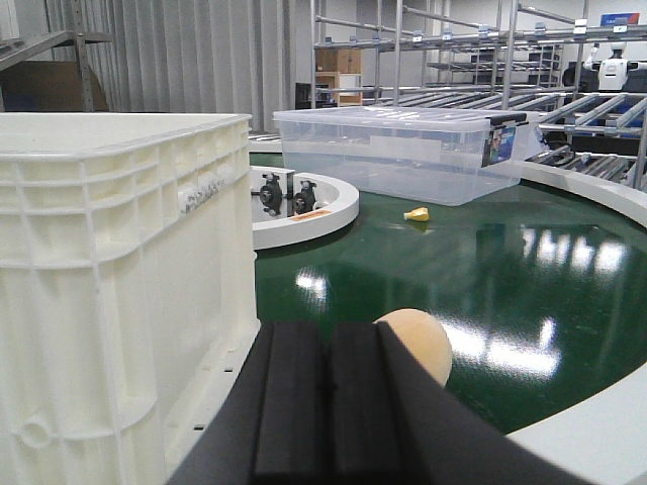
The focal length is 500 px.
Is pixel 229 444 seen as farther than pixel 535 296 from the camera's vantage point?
No

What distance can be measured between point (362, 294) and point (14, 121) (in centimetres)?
42.1

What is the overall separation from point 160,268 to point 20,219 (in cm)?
9.7

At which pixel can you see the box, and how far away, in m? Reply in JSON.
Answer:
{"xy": [122, 274], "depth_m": 0.260}

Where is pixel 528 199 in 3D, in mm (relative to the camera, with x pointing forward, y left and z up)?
(1085, -443, 58)

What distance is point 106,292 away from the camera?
25.2 cm

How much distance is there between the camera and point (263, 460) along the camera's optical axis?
0.238 feet

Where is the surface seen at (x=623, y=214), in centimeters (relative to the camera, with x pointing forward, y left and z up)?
(97.1, -57.8, 2.2)

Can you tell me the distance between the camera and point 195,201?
0.360 metres

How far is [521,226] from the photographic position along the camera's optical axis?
35.19 inches

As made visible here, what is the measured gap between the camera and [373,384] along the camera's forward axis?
92mm

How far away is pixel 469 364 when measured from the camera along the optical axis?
47.5cm

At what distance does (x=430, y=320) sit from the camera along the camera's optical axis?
42.3cm

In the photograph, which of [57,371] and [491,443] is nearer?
[491,443]

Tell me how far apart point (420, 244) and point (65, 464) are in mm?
631

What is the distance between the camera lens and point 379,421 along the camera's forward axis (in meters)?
0.082

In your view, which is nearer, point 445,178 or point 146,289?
point 146,289

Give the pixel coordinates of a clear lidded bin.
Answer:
(404, 152)

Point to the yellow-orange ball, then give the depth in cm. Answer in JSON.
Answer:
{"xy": [424, 338], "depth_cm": 40.4}

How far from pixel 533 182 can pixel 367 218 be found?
0.523m
